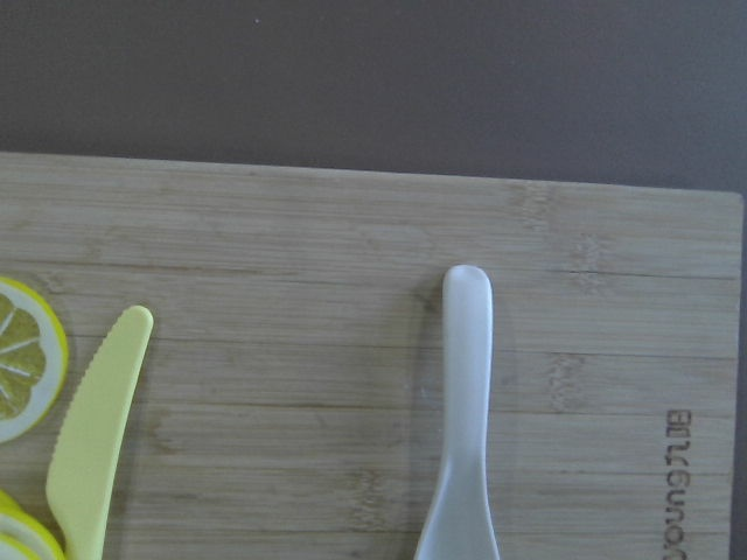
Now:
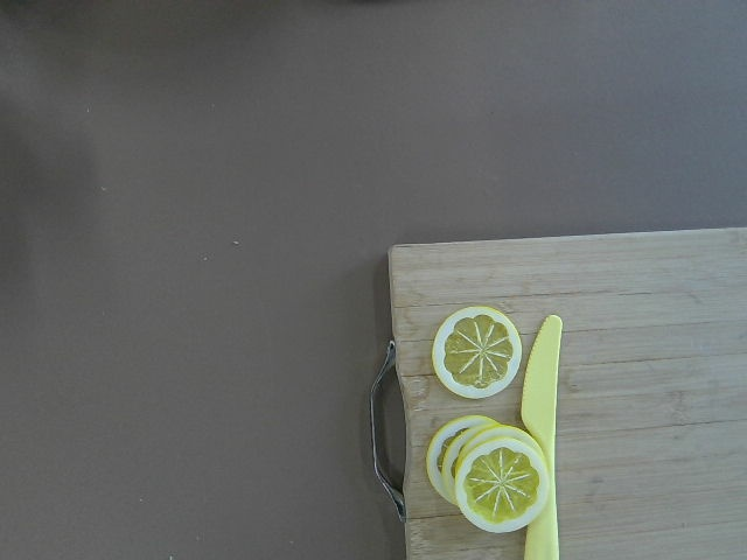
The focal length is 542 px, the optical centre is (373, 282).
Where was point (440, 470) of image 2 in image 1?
out of view
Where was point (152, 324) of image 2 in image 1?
out of view
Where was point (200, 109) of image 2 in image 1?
out of view
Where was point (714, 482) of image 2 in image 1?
out of view
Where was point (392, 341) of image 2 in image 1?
out of view
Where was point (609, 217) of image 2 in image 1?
[306, 141]
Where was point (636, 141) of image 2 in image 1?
[374, 10]
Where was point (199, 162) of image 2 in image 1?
out of view
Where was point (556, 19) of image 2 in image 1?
out of view
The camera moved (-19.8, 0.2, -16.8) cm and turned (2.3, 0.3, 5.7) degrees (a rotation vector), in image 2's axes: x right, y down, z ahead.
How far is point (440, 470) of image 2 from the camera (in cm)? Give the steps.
Same point in image 1: out of view, so can't triangulate
Estimated depth ≈ 34.3 cm
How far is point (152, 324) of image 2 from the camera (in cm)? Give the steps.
Same point in image 1: out of view, so can't triangulate
Estimated depth ≈ 35.0 cm
